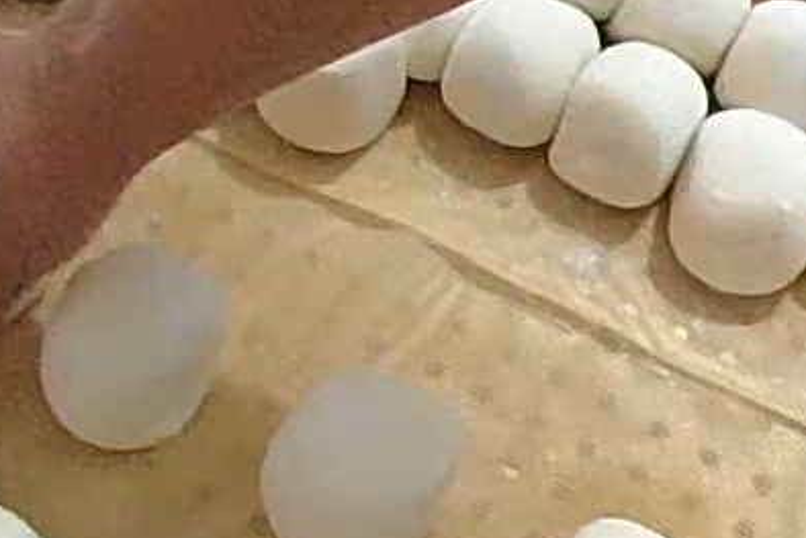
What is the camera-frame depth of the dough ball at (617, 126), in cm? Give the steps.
Edge pixels: (665, 50), (589, 199)
Real size across the view ~ 6.8 cm
Size in the image = sqrt((665 - 589)**2 + (199 - 50)**2) = 167 px
Focal length ~ 1200 px
Distance from the camera = focal length * real size / size in the image = 1200 * 6.8 / 167 = 48.9 cm
